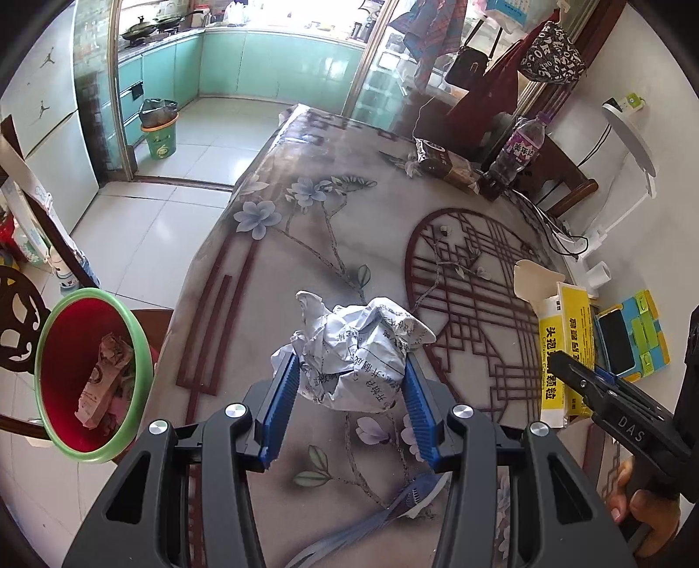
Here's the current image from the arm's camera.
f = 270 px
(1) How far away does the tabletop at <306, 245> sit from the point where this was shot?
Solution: roughly 12.3 in
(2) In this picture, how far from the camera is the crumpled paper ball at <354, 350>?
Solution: roughly 4.5 in
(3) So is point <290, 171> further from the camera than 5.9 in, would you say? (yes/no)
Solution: yes
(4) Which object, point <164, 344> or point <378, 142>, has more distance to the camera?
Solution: point <378, 142>
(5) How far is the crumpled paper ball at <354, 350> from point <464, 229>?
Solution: roughly 15.7 in
